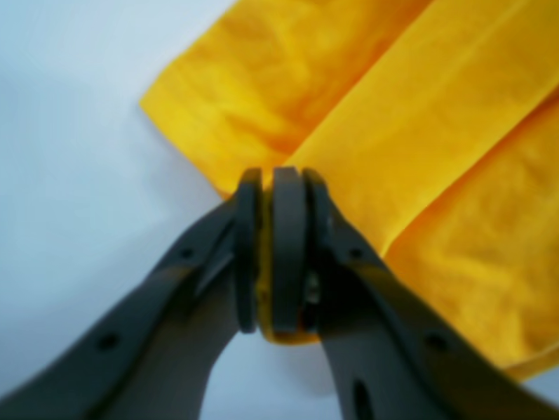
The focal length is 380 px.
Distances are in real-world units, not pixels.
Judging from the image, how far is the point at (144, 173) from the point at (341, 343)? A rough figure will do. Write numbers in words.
One hundred seventeen millimetres
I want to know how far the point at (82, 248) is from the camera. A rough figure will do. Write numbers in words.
One hundred eighty-four millimetres
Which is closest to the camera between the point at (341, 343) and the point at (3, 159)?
The point at (341, 343)
